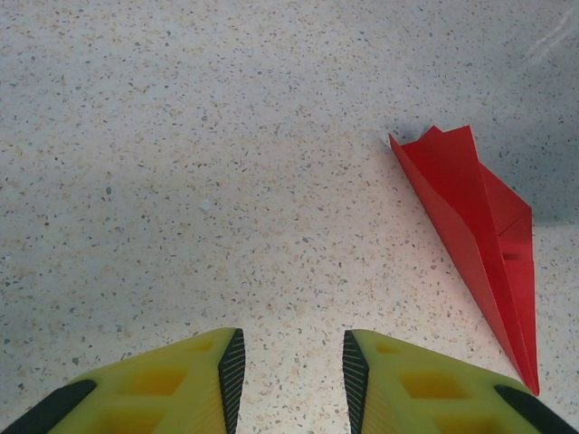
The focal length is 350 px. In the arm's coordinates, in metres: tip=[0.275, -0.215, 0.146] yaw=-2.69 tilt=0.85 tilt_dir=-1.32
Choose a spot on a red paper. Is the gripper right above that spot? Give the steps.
Red paper: at (481, 221)
Going straight down, the gripper lands at: (247, 345)
Error right in the image ~ 0.156 m
Error up in the image ~ 0.082 m
Image right, in the arm's axes = (cos(yaw), sin(yaw)) = (cos(-2.69), sin(-2.69)) = (-0.900, -0.436)
Image up, in the arm's axes = (-sin(yaw), cos(yaw)) = (0.436, -0.900)
Move = error right * image right + error up * image up = 0.156 * (-0.900, -0.436) + 0.082 * (0.436, -0.900) = (-0.105, -0.142) m
Target = tip + move = (0.275, -0.215) + (-0.105, -0.142) = (0.170, -0.357) m
Distance to move = sqrt((-0.105)**2 + (-0.142)**2) = 0.177 m
Lined up (within 0.02 m)? 0.177 >= 0.02, so no
